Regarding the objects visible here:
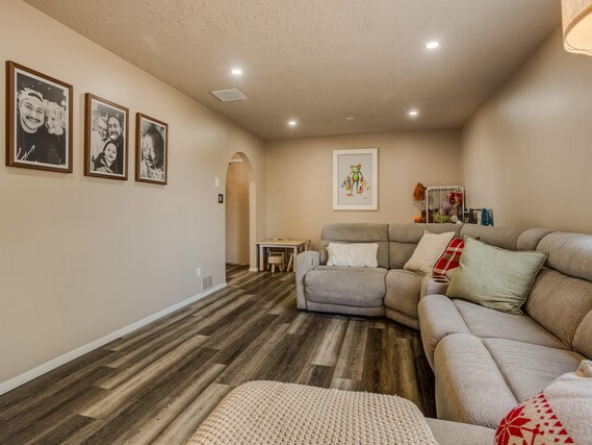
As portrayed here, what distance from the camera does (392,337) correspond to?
2.77m

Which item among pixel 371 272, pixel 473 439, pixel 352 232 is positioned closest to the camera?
pixel 473 439

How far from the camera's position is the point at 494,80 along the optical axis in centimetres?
329

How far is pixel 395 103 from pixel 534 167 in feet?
6.02

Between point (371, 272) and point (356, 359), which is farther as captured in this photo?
point (371, 272)

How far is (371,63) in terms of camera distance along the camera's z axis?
2.89 metres

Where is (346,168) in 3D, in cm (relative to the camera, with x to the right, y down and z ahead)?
(91, -97, 567)

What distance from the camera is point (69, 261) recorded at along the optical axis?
7.45ft

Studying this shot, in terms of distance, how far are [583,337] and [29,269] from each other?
3061 millimetres

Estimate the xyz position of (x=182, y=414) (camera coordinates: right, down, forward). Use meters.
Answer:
(-0.62, 1.04, 1.68)

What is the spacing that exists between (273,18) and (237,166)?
4.18 m

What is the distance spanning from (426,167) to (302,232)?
243cm

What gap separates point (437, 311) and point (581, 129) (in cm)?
149

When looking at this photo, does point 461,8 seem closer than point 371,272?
Yes

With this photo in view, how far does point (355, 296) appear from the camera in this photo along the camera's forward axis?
3188mm

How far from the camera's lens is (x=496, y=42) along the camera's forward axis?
2.54 metres

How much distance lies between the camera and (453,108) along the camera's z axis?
423 cm

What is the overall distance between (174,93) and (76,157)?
1457 mm

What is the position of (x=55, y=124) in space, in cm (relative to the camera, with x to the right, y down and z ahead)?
(-169, -69, 214)

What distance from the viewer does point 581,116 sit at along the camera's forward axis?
6.80 ft

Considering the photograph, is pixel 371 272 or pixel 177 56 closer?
pixel 177 56

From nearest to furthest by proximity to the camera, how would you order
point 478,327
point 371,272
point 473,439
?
point 473,439 → point 478,327 → point 371,272

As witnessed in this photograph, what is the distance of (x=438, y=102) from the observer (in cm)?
398
